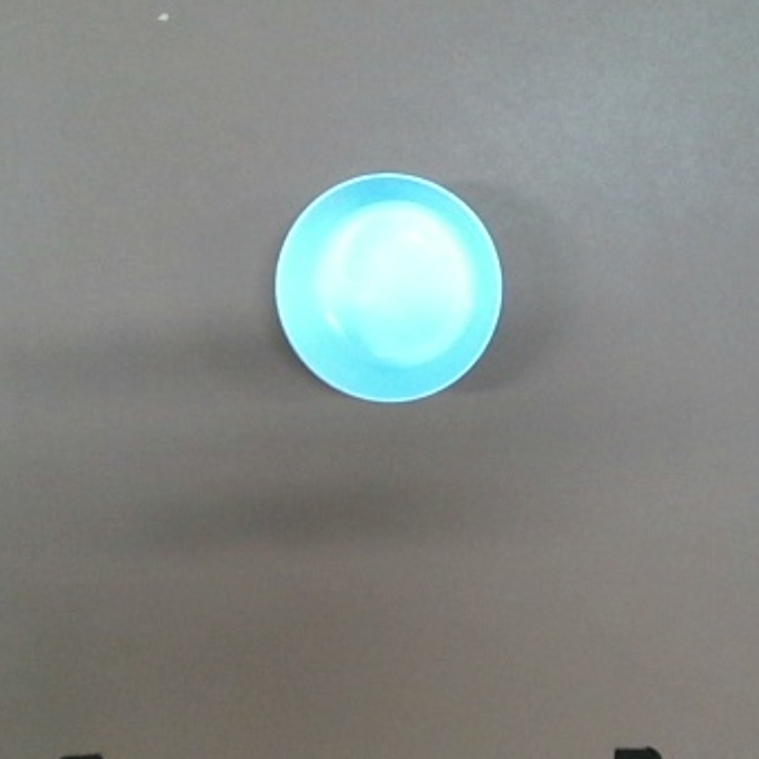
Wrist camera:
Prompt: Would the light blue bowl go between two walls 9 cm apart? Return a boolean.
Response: False

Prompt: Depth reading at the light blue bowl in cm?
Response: 48.6 cm.

